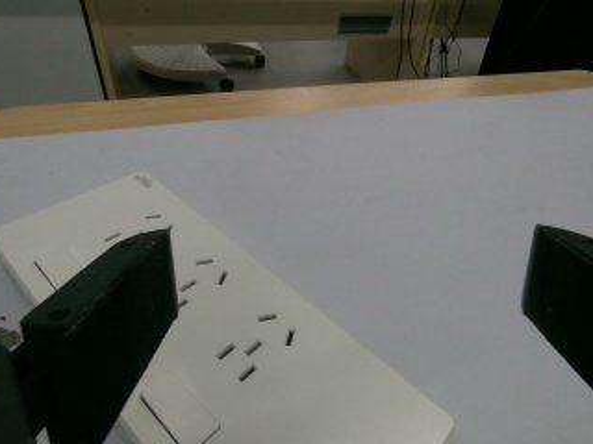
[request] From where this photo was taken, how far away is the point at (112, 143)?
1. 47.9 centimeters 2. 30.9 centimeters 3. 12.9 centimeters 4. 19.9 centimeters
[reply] 2
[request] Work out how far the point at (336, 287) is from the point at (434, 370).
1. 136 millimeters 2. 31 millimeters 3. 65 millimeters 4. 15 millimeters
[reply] 3
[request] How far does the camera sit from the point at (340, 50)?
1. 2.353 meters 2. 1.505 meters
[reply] 1
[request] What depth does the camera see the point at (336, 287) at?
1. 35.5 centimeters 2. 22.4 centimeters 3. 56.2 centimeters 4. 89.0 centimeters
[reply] 2
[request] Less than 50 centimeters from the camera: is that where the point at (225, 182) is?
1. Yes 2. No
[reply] 1
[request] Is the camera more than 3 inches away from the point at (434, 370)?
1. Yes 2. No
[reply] 1
